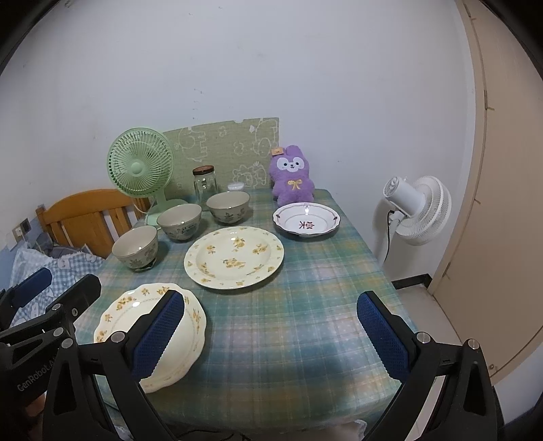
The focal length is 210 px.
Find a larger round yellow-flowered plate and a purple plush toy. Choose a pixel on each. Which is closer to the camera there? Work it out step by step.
Larger round yellow-flowered plate: at (232, 257), depth ≈ 45.5 cm
Purple plush toy: at (289, 169), depth ≈ 65.0 cm
Compare the depths: 45.5 < 65.0
Closer: larger round yellow-flowered plate
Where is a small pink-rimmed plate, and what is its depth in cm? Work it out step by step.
Location: (308, 219)
Edge pixels: (273, 219), (340, 219)
Size in pixels = 340 - 273 = 67 px
True size ≈ 17.6 cm
Distance = focal length · true size / size in pixels = 210 · 17.6 / 67 = 55.2 cm
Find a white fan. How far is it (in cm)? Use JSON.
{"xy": [423, 203], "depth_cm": 61.9}
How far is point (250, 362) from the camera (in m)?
0.255
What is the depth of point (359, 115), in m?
0.649
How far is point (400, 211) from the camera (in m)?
0.686
